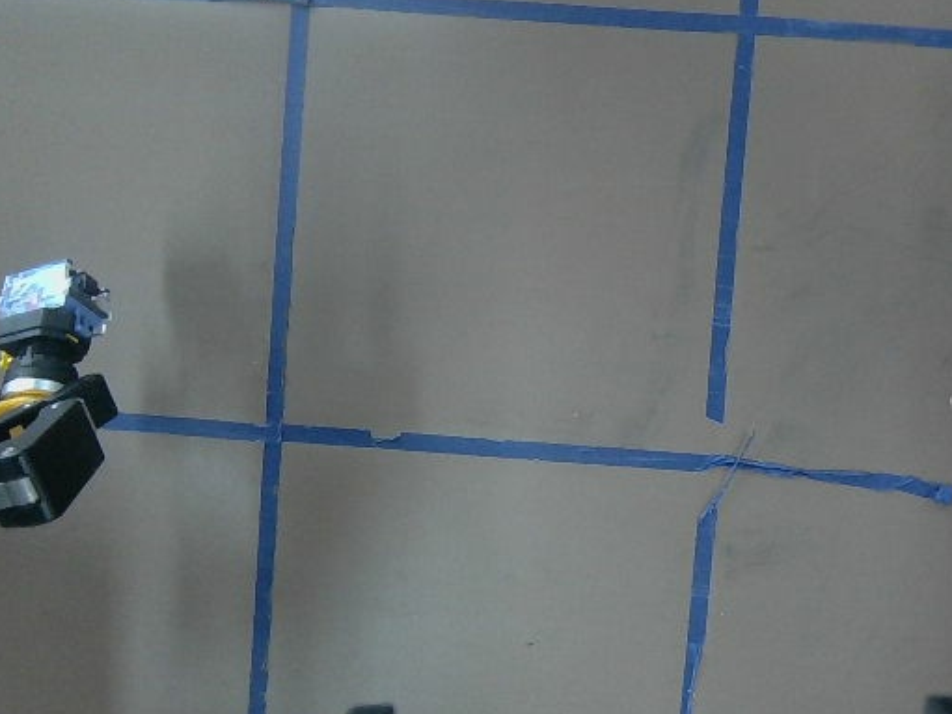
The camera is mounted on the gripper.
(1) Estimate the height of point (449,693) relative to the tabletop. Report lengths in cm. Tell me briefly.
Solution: Its height is 0.0 centimeters.
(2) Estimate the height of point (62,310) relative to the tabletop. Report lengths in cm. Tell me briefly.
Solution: It's 10.4 centimeters up.
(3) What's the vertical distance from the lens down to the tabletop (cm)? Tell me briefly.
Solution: The camera is at 47.2 centimeters.
